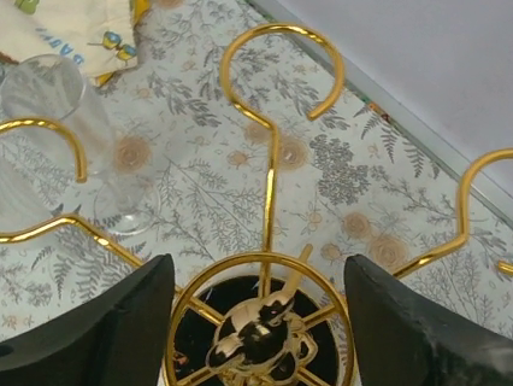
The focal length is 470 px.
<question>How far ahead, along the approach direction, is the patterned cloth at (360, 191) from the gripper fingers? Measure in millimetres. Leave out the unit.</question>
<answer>248</answer>
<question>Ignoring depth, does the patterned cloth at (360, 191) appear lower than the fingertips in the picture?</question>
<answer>no</answer>
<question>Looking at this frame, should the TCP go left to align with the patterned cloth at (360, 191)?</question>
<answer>no</answer>
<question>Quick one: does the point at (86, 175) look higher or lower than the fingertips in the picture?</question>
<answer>higher</answer>
